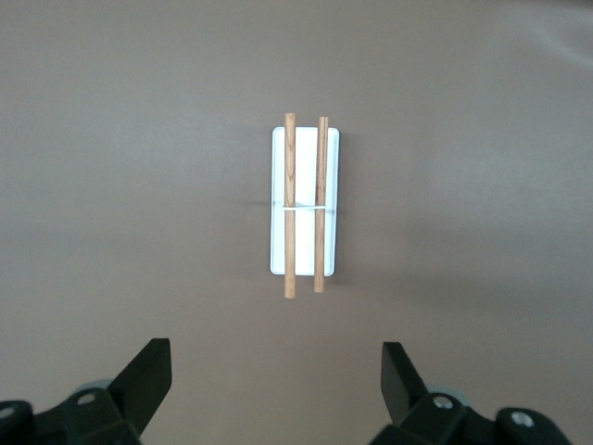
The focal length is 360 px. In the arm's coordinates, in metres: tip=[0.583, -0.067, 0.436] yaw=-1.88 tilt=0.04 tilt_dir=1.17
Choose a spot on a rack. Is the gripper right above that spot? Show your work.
Rack: at (306, 166)
Spot straight below the gripper: (302, 244)
Error right in the image ≈ 0.008 m
Error up in the image ≈ 0.123 m
Image right, in the arm's axes = (cos(yaw), sin(yaw)) = (cos(-1.88), sin(-1.88)) = (-0.304, -0.953)
Image up, in the arm's axes = (-sin(yaw), cos(yaw)) = (0.953, -0.304)
Move = error right × image right + error up × image up = 0.008 × (-0.304, -0.953) + 0.123 × (0.953, -0.304) = (0.115, -0.045) m
Target = tip + move = (0.583, -0.067) + (0.115, -0.045) = (0.698, -0.112) m
Length of the move = √(0.115² + (-0.045)²) = 0.123 m
Lined up (within 0.02 m)? 0.123 ≥ 0.02, so no
